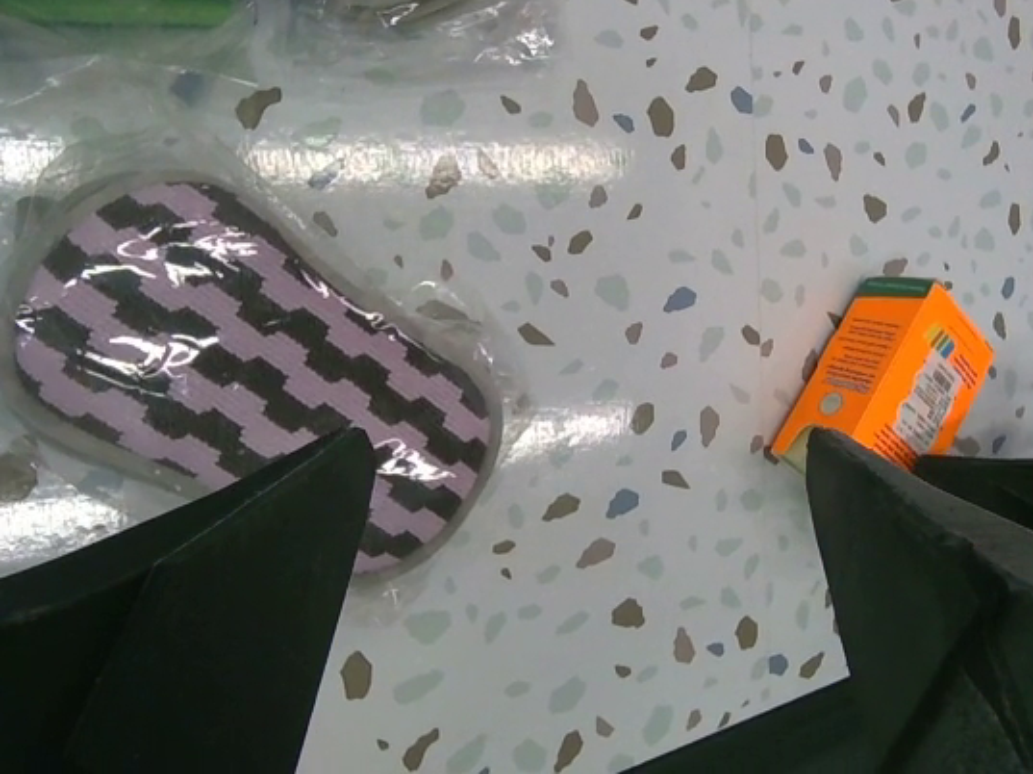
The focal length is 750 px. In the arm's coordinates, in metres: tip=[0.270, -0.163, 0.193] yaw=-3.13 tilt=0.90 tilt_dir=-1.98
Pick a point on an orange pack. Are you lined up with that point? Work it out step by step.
Orange pack: at (905, 364)
Spot straight below the gripper: (434, 374)
Offset right in the image ≈ 0.238 m
Offset up in the image ≈ -0.009 m
Image right, in the arm's axes = (cos(yaw), sin(yaw)) = (cos(-3.13), sin(-3.13)) = (-1.000, -0.012)
Image up, in the arm's axes = (-sin(yaw), cos(yaw)) = (0.012, -1.000)
Move = offset right × image right + offset up × image up = 0.238 × (-1.000, -0.012) + (-0.009) × (0.012, -1.000) = (-0.238, 0.006) m
Target = tip + move = (0.270, -0.163) + (-0.238, 0.006) = (0.032, -0.157) m
Distance to move = √((-0.238)² + 0.006²) = 0.238 m
Lined up (within 0.02 m)? 0.238 ≥ 0.02, so no
